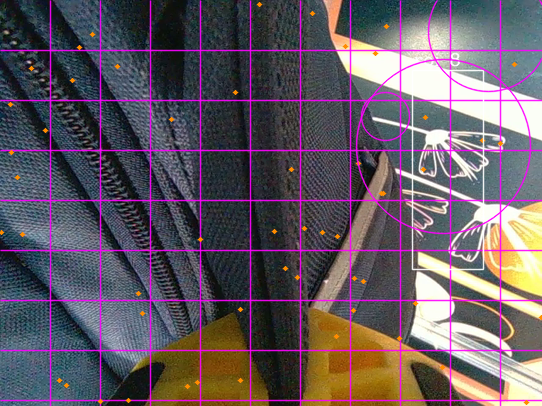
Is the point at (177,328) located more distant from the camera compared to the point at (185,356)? yes
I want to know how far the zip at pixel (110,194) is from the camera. about 9.8 centimeters
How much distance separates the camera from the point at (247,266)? about 7.4 centimeters
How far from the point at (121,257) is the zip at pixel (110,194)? about 2.4 centimeters
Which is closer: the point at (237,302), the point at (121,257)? the point at (237,302)
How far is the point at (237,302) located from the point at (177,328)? about 5.1 centimeters
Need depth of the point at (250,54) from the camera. about 6.8 centimeters
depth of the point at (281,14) about 6.9 centimeters
